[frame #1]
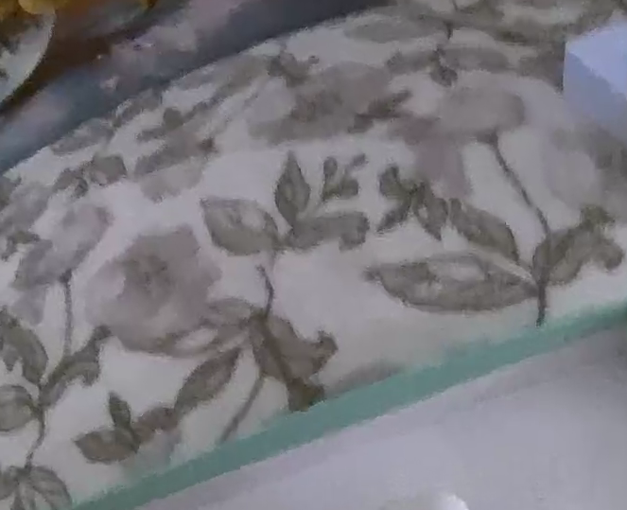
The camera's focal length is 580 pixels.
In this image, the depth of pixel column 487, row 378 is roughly 6 inches.
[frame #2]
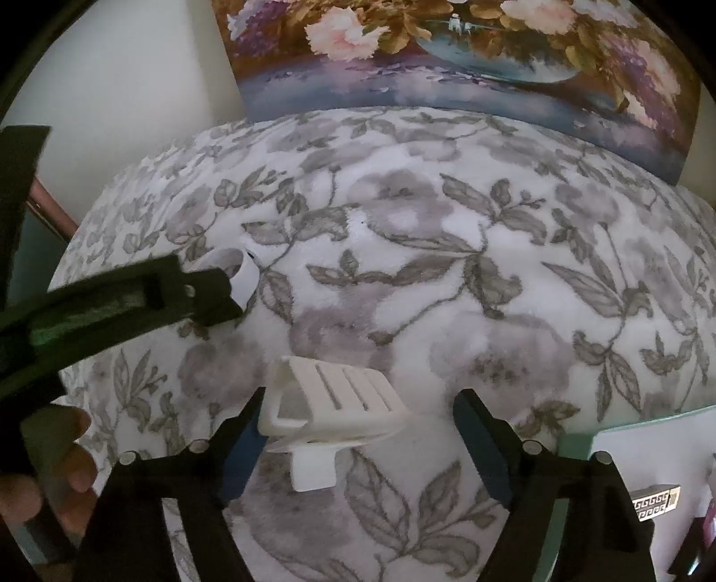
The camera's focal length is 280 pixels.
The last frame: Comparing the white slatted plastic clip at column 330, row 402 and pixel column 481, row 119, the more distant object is pixel column 481, row 119.
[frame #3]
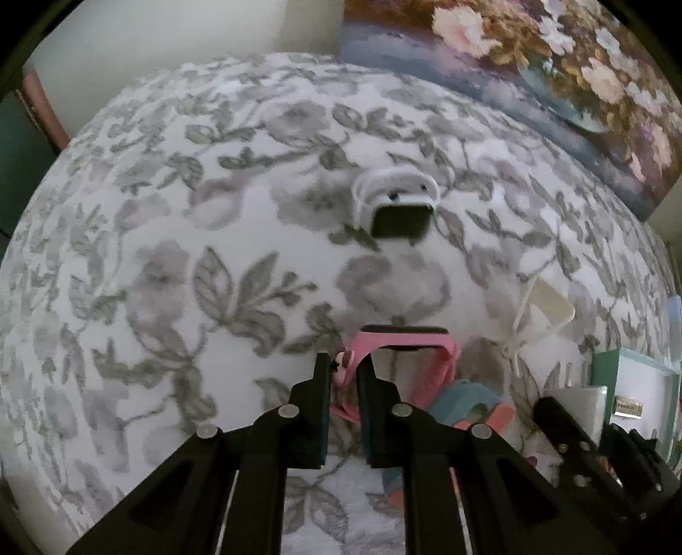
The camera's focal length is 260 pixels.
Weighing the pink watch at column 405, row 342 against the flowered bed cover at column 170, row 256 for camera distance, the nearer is the pink watch.
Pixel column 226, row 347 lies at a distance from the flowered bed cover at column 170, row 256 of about 3 inches.
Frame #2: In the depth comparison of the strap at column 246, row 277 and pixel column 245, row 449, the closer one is pixel column 245, row 449.
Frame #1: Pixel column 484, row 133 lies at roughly 10 inches from the camera.
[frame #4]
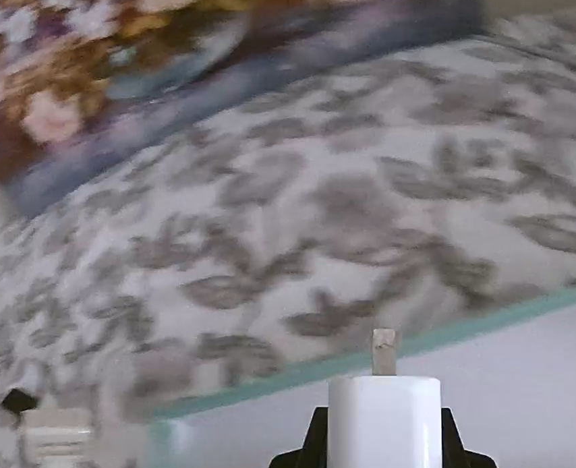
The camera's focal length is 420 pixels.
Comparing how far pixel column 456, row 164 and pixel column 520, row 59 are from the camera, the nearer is pixel column 456, row 164.
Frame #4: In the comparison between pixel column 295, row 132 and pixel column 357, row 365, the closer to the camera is pixel column 357, row 365.
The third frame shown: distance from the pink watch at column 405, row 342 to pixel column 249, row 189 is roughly 6 inches
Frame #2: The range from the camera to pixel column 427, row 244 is 6 inches.
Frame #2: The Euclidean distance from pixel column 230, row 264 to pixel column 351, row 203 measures 4 inches.
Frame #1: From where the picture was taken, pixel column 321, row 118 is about 12 inches away.
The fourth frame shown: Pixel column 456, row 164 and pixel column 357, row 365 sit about 6 inches from each other.
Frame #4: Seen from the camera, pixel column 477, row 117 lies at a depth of 10 inches.
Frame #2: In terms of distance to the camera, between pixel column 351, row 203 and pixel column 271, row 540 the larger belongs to pixel column 351, row 203.
